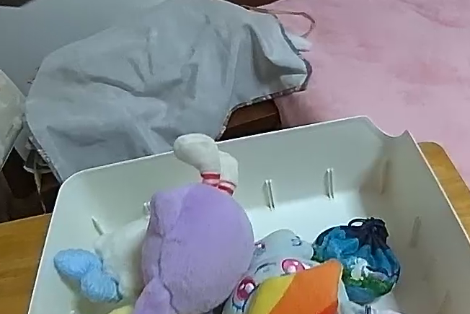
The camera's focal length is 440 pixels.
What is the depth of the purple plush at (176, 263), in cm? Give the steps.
Actual size ≈ 6.9 cm
Opposite edges: (141, 255), (239, 278)
Size in pixels = sqrt((239 - 141)^2 + (278 - 255)^2) = 101 px
Distance from the camera = focal length * actual size / size in pixels = 440 * 6.9 / 101 = 30.1 cm
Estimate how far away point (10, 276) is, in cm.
46.0
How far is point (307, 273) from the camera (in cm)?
28.4
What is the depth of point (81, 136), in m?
0.777
